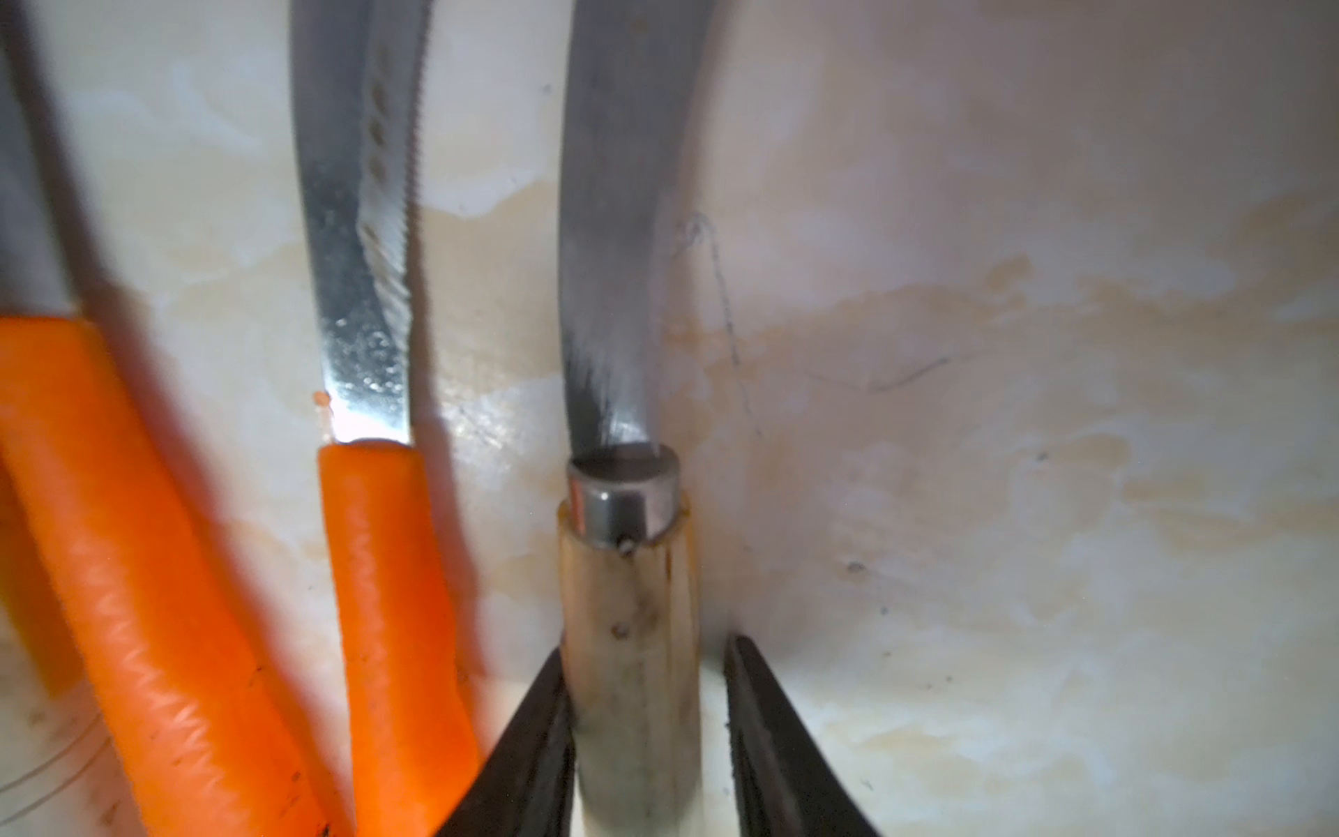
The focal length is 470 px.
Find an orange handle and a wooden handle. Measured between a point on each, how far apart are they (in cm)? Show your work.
Orange handle: pixel (415, 751), depth: about 8.9 cm
Wooden handle: pixel (630, 597), depth: about 7.1 cm
Difference across the image: about 5.4 cm
Depth difference = 8.9 - 7.1 = 1.8 cm
Total distance = sqrt(difference across the image^2 + depth difference^2) = sqrt(5.4^2 + 1.8^2) = 5.7 cm
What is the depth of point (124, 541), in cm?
7.5
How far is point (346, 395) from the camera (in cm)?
7.5
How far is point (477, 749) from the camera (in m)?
0.10
